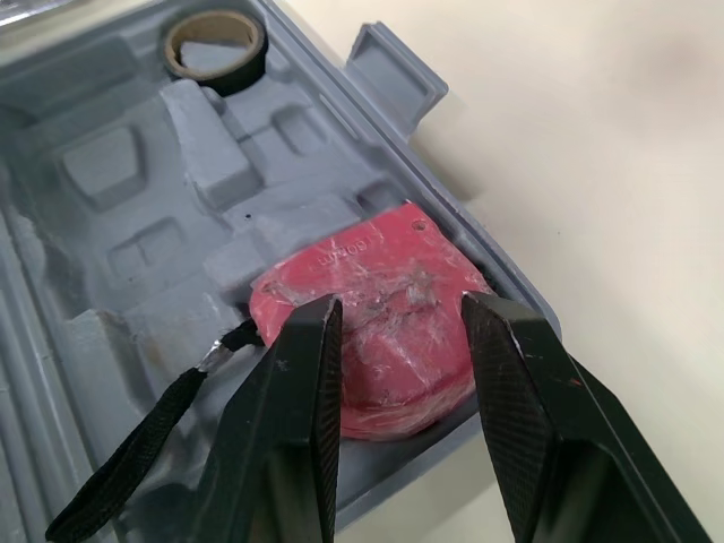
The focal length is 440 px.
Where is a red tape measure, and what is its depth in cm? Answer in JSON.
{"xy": [396, 333], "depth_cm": 10.5}
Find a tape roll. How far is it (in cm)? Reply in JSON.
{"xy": [213, 46], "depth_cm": 17.9}
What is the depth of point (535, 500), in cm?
6.3
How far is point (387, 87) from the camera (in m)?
0.143
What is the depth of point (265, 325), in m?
0.113
